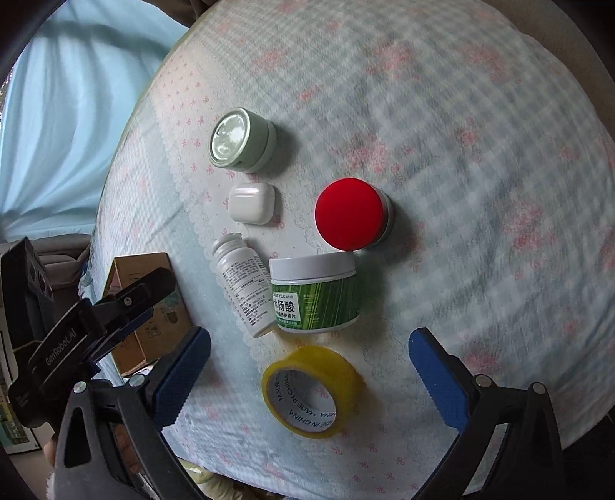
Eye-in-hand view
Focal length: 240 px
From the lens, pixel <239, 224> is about 10 inches away.
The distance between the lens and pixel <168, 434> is 21 inches.
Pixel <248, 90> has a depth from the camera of 9 inches.
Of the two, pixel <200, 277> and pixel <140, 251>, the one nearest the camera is pixel <200, 277>.
